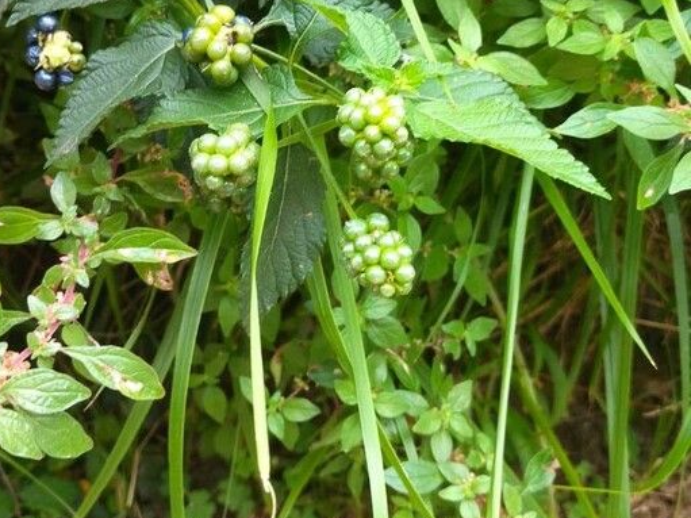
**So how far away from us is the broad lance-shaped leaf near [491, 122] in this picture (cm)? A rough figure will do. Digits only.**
36

